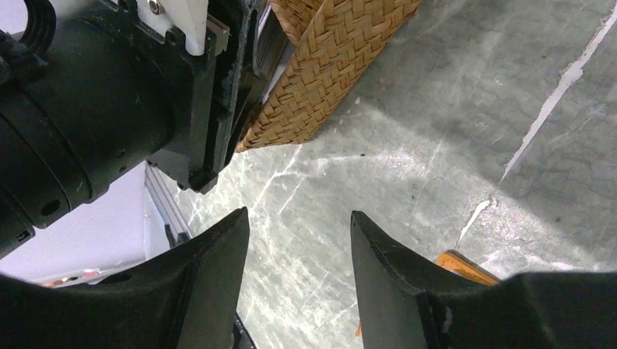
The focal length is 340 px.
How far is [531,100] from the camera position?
148 mm

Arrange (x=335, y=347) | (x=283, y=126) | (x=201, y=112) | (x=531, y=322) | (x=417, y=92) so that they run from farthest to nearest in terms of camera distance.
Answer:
(x=335, y=347) > (x=283, y=126) > (x=417, y=92) > (x=201, y=112) > (x=531, y=322)

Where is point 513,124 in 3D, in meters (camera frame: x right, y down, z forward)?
(0.095, -0.023, 0.154)

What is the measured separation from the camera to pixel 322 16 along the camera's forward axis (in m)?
0.15

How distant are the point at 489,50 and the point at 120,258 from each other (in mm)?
832

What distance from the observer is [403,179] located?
206mm

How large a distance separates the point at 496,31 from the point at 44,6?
181 millimetres

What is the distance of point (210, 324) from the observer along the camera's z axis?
92 millimetres

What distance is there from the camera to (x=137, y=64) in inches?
4.75

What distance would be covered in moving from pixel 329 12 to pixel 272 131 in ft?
0.30

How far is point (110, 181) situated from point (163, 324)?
7.9 centimetres

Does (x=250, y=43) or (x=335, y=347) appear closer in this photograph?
(x=250, y=43)

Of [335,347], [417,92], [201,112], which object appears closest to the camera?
[201,112]

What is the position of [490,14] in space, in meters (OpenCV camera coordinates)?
(0.085, -0.075, 0.155)

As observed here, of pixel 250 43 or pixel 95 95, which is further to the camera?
pixel 250 43

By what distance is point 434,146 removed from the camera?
0.612ft

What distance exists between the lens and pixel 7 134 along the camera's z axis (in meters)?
0.09

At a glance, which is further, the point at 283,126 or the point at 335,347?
the point at 335,347

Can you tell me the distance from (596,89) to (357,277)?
0.12 meters

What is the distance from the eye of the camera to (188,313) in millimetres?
76

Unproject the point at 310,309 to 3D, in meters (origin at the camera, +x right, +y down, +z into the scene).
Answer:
(0.002, 0.121, 0.302)

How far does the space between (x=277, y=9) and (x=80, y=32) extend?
96mm

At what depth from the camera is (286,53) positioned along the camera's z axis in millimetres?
233
